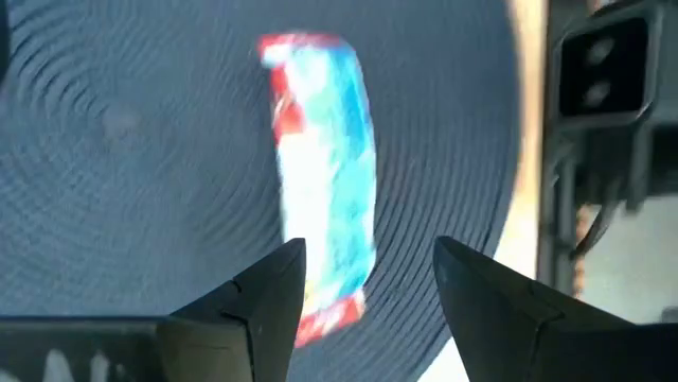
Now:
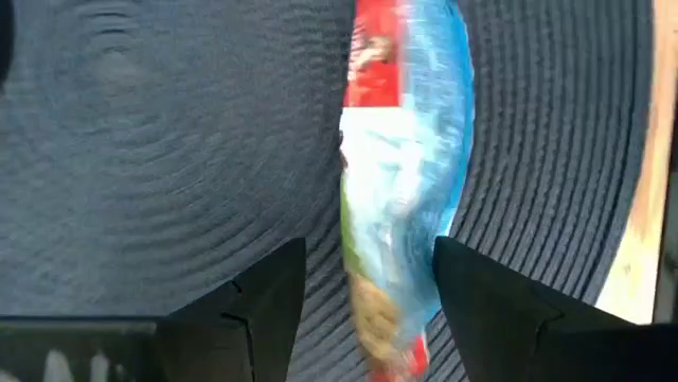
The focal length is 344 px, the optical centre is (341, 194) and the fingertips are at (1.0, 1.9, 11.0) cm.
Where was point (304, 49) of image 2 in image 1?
[240, 97]
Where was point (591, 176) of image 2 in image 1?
[479, 177]
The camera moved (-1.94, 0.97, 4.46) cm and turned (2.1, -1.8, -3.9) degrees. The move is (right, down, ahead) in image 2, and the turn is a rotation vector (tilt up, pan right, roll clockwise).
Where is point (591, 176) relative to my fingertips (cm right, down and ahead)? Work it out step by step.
In image 1: (479, 177)
Lens distortion: small
Without the rotation = (479, 177) rotated by (-2.1, 1.8, 3.9) degrees = (492, 199)
Disparity in x = 492 - 591 = -99 px
Pixels from centre = 492 - 341 = 151 px
Depth = (focal length * move right - pixels from centre * move ahead) / disparity = (344 * (-1.94) - 151 * 4.46) / (-99) = (-667.36 - 673.46) / (-99) = -1340.82 / (-99) = 13.5 cm
Right of the camera = (x - centre x) * depth / focal length = (591 - 341) * 13.5 / 344 = 9.8 cm
Down from the camera = (y - centre y) * depth / focal length = (176 - 194) * 13.5 / 344 = -0.7 cm
Offset = (right, down, depth) - fingertips = (9.8, -0.7, 13.5) - (1.0, 1.9, 11.0) = (8.8, -2.6, 2.5) cm
Would closing now pinch that exact spot? no
